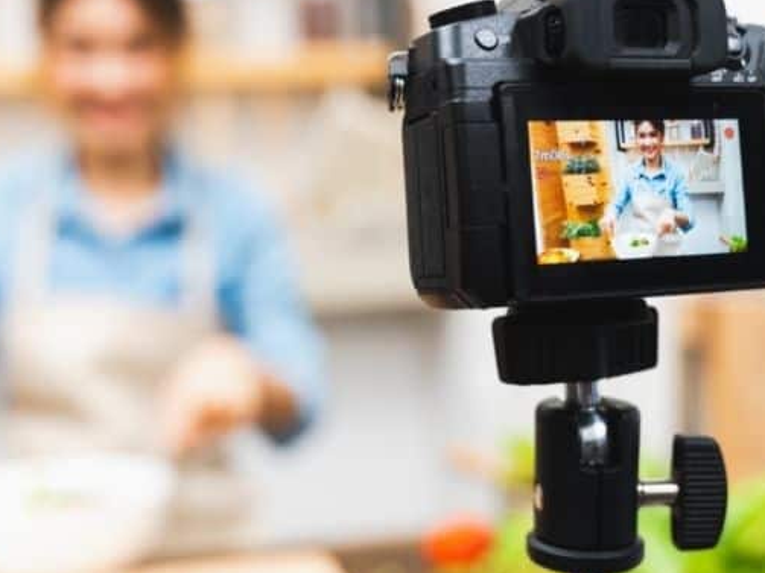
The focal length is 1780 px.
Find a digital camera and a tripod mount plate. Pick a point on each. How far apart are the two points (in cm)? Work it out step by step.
Digital camera: at (622, 143), depth ≈ 52.3 cm
Tripod mount plate: at (575, 341), depth ≈ 53.6 cm
Gap across the image ≈ 6.0 cm
Depth gap = 53.6 - 52.3 = 1.3 cm
Straight-line distance = sqrt(gap across the image^2 + depth gap^2) = sqrt(6.0^2 + 1.3^2) = 6.1 cm
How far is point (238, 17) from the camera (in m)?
1.912
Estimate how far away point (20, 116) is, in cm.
187.2
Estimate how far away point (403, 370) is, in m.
1.947
